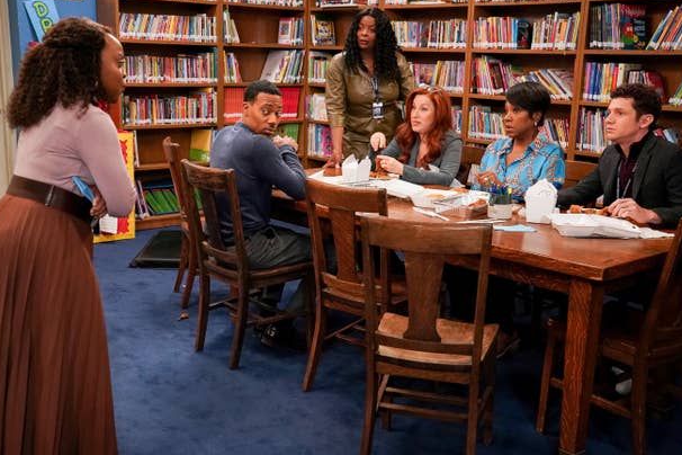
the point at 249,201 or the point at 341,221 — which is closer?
the point at 341,221

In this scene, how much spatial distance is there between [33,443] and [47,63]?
1.07 metres

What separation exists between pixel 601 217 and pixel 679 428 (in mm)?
871

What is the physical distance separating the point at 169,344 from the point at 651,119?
93.8 inches

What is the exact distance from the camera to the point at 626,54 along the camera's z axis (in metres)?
4.58

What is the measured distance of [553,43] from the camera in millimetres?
4846

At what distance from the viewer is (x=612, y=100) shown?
3.15 meters

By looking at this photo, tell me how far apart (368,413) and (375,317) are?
336mm

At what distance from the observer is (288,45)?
6.29 meters

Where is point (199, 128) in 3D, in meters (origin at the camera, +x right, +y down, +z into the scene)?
(-1.15, -0.80, 5.99)

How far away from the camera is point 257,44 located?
6097 mm

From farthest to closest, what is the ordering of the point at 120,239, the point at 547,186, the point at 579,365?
the point at 120,239
the point at 547,186
the point at 579,365

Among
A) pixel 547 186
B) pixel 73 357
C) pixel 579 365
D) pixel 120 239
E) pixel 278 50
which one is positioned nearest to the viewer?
pixel 73 357

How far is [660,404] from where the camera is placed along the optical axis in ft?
9.56

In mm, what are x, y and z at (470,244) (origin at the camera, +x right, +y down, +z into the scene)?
(365, 49, 2081)

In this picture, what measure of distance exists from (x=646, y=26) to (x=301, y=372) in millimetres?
3110

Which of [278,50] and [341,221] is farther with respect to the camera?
[278,50]

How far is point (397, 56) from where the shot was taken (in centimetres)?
482

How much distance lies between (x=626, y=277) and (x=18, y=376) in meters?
1.93

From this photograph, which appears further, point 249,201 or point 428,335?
point 249,201

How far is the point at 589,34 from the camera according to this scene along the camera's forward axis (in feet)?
15.4

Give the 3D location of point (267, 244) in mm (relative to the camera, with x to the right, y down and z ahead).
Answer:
(-330, 78, 3304)

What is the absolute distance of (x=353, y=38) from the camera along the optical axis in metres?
4.68
